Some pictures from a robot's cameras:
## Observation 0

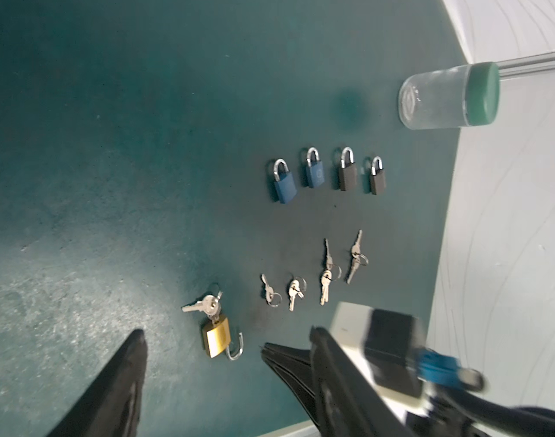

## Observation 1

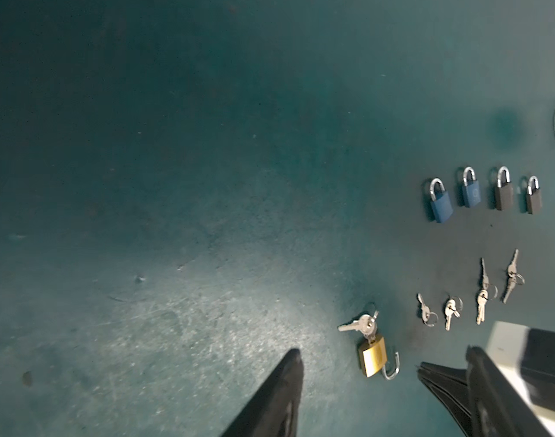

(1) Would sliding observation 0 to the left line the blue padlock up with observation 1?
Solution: No
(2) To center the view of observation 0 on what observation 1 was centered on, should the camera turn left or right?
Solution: Left
